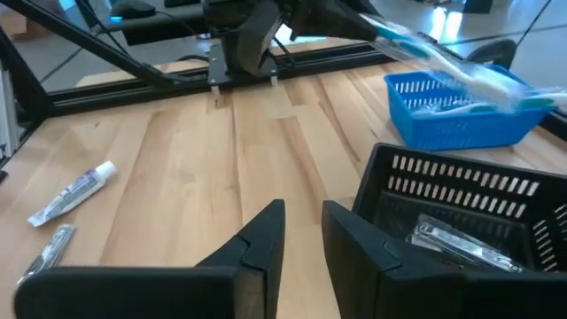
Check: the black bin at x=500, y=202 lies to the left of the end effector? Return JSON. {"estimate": false}
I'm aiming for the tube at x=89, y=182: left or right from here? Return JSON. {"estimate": "left"}
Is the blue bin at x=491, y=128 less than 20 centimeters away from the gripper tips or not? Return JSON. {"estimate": false}
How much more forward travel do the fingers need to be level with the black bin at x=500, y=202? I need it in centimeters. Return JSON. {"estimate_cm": 13.2}
